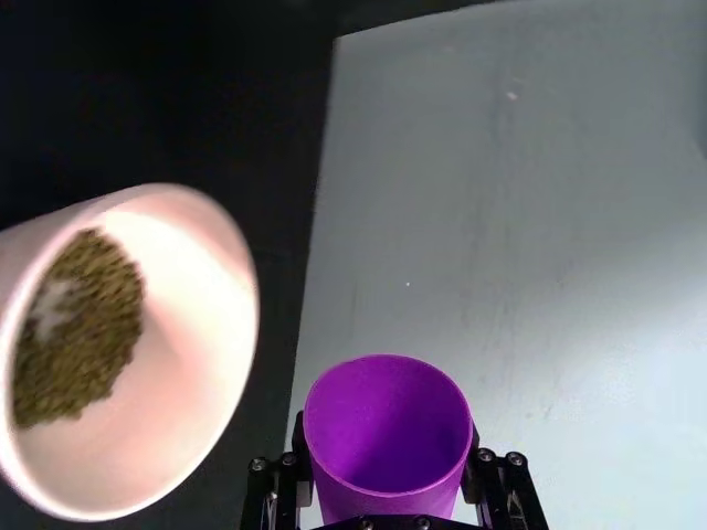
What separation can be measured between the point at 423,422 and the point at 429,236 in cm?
57.8

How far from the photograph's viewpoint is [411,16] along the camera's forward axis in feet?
2.213

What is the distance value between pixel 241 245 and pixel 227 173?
130 millimetres

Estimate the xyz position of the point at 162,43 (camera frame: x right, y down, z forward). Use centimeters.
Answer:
(-11.5, -13.4, 26.0)

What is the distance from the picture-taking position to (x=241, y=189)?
0.344 meters

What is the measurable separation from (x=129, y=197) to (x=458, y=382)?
2.019 ft

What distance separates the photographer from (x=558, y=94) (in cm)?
67.7

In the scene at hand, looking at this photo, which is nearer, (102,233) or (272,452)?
(102,233)

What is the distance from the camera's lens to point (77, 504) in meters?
0.155

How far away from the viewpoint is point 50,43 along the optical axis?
0.200 meters

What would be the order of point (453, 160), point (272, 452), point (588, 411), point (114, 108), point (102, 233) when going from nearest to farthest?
point (102, 233), point (114, 108), point (272, 452), point (588, 411), point (453, 160)

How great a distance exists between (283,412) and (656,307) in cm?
53.2

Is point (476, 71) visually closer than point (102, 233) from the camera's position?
No

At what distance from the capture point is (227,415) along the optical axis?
225 mm

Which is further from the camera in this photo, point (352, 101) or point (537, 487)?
point (352, 101)

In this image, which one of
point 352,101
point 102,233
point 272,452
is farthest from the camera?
point 352,101

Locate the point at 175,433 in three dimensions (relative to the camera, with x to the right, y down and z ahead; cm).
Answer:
(-8.9, 8.4, 21.6)

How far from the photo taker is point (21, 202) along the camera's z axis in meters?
0.195

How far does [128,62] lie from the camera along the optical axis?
9.43 inches

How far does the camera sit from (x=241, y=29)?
328 mm

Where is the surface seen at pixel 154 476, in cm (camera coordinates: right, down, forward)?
(-9.0, 9.5, 19.5)

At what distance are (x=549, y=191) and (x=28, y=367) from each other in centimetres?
67.0

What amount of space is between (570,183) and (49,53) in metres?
0.658
